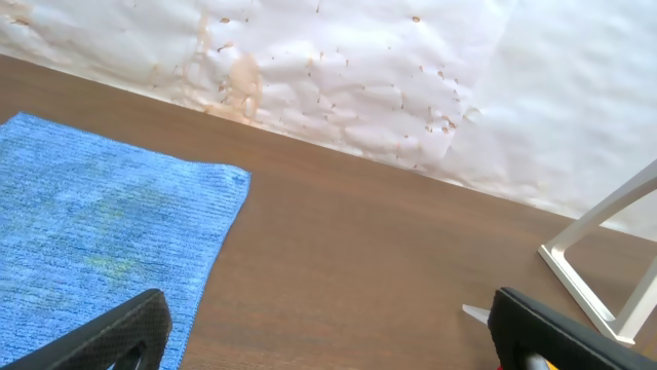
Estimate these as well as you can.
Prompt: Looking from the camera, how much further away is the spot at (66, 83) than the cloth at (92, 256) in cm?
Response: around 25.1 centimeters

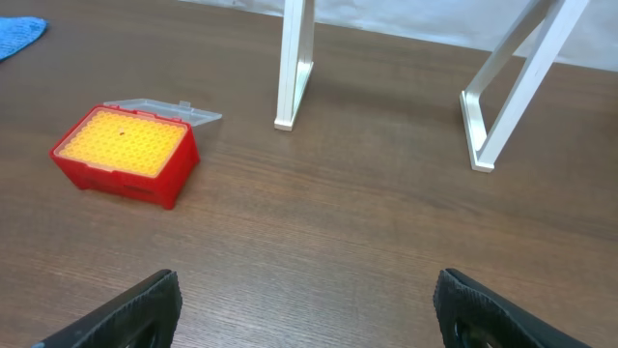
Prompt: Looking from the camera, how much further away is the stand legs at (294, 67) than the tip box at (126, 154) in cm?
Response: around 6.7 centimeters

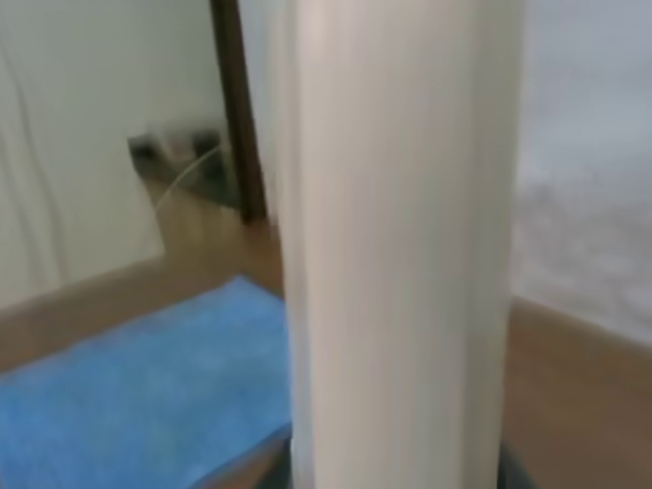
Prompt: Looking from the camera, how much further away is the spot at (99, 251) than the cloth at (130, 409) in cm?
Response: around 119.0 centimeters

